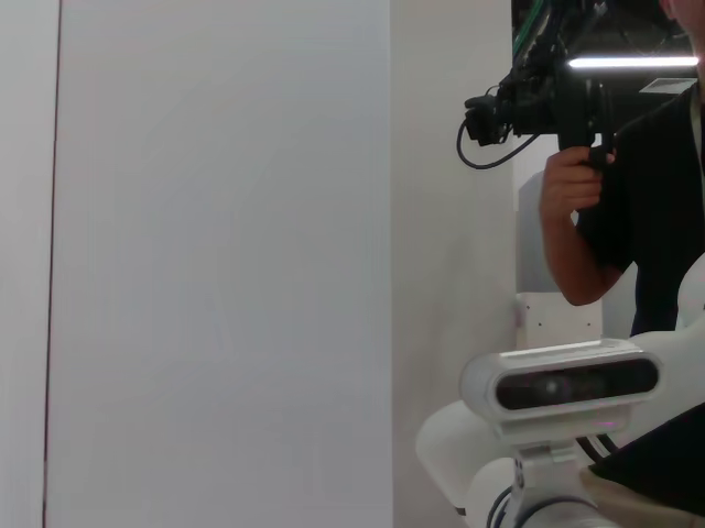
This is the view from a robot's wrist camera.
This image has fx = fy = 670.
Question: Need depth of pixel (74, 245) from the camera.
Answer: 78 centimeters

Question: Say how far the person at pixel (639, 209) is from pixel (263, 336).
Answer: 57 centimeters

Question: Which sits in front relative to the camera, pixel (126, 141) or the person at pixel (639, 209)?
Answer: pixel (126, 141)

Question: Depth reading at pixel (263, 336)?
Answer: 77 centimeters

